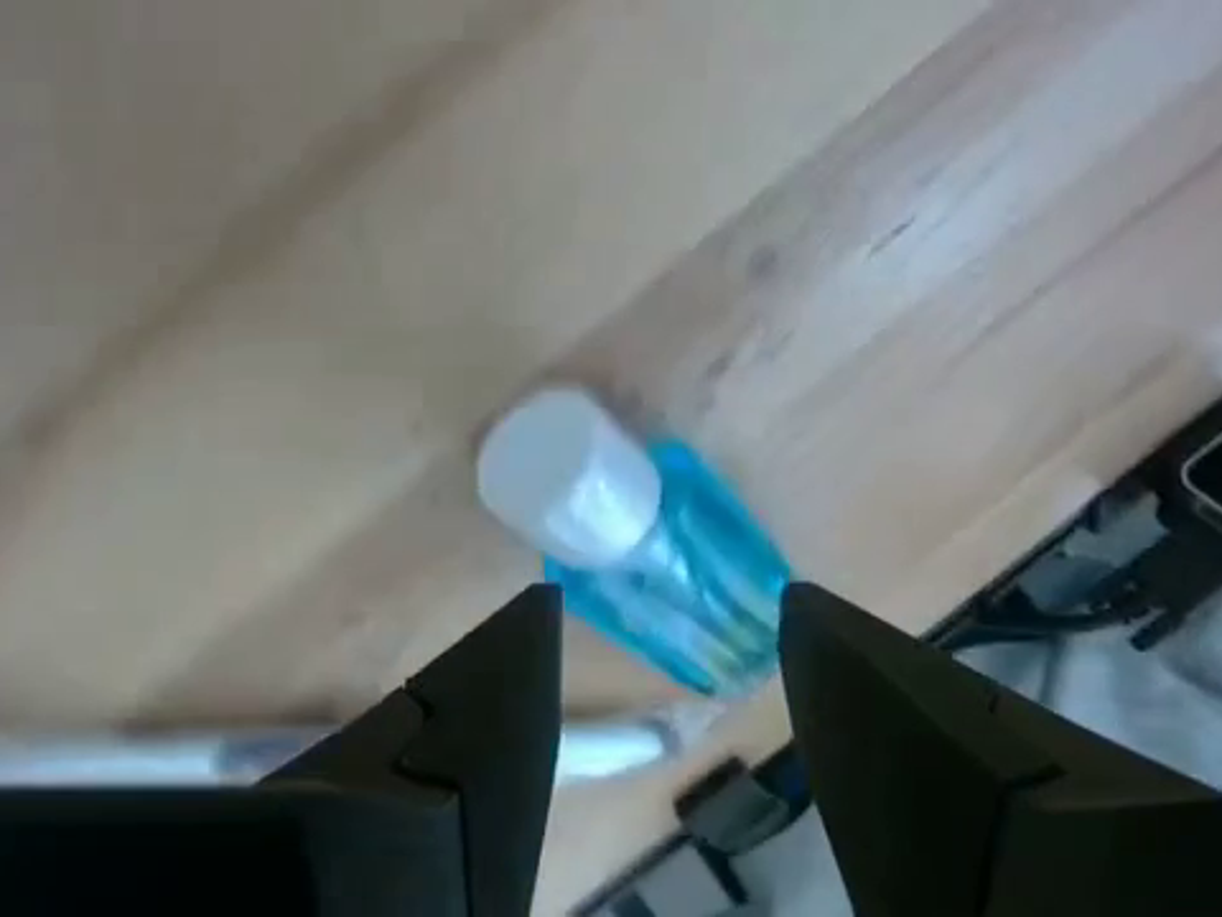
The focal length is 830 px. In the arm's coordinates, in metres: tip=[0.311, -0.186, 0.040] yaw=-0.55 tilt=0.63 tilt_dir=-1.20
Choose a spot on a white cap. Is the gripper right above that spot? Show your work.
White cap: at (566, 469)
Where the gripper would land: (565, 487)
Offset right in the image ~ 0.001 m
Offset up in the image ~ 0.002 m
Image right, in the arm's axes = (cos(yaw), sin(yaw)) = (cos(-0.55), sin(-0.55)) = (0.853, -0.523)
Image up, in the arm's axes = (-sin(yaw), cos(yaw)) = (0.523, 0.853)
Move = offset right * image right + offset up * image up = 0.001 * (0.853, -0.523) + 0.002 * (0.523, 0.853) = (0.002, 0.001) m
Target = tip + move = (0.311, -0.186) + (0.002, 0.001) = (0.313, -0.185) m
Distance to move = sqrt(0.002**2 + 0.001**2) = 0.002 m
Lined up (within 0.02 m)? 0.002 < 0.02, so yes
